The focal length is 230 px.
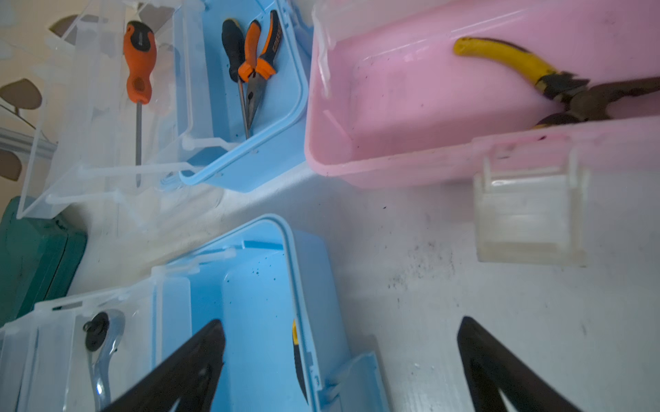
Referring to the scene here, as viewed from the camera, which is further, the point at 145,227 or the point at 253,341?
the point at 145,227

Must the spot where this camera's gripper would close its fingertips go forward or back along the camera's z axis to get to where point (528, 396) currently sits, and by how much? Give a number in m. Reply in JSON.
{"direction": "back", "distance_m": 0.033}

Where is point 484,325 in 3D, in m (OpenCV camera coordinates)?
(0.109, 0.081, 0.163)

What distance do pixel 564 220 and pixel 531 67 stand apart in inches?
4.90

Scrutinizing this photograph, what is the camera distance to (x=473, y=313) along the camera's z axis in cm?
16.8

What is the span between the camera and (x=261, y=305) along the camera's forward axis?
0.242 meters

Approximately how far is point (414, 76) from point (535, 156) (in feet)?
0.461

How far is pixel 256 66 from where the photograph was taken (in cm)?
29.6

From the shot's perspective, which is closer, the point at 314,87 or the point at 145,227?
the point at 314,87

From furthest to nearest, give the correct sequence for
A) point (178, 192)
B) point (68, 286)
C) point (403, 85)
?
point (68, 286) > point (178, 192) > point (403, 85)

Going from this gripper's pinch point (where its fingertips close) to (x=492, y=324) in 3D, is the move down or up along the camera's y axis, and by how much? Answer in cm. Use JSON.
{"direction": "down", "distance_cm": 2.8}

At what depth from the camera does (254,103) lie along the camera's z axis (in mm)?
291

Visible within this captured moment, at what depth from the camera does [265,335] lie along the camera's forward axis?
0.233 metres

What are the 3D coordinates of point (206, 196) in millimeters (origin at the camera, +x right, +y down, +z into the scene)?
(-169, -9, 312)

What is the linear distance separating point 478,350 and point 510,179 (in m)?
0.086

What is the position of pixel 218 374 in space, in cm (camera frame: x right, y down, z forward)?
(-4.6, 6.5, 9.4)

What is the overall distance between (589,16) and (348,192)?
0.727ft

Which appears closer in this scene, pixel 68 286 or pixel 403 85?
pixel 403 85

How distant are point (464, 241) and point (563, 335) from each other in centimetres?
7.5

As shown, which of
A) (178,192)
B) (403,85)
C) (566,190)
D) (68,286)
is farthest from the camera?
(68,286)

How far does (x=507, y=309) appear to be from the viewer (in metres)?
0.160

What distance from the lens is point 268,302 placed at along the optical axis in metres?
0.239

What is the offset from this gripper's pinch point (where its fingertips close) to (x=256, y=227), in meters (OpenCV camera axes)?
(-0.059, -0.033, 0.087)

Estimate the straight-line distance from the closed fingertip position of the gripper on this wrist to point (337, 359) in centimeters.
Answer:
9.1

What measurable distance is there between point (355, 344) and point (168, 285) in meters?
0.168

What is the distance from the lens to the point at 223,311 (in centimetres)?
26.0

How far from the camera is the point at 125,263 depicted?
35.8 cm
